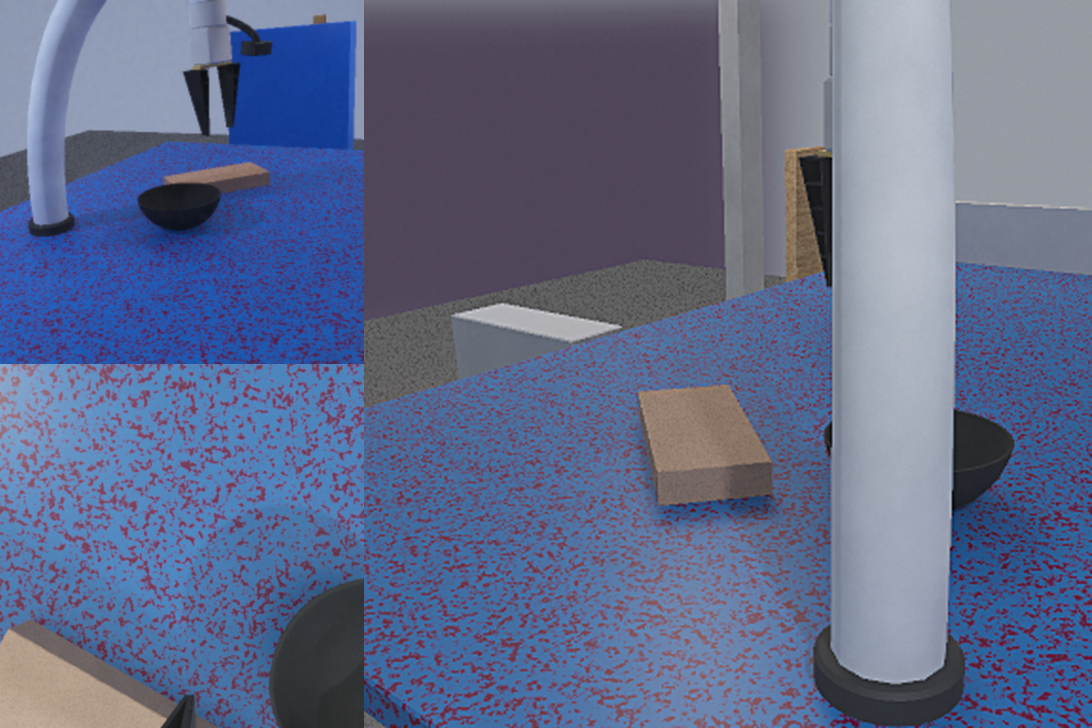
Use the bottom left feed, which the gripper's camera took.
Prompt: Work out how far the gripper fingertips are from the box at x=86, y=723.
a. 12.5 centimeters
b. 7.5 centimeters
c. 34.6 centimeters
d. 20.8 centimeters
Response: d

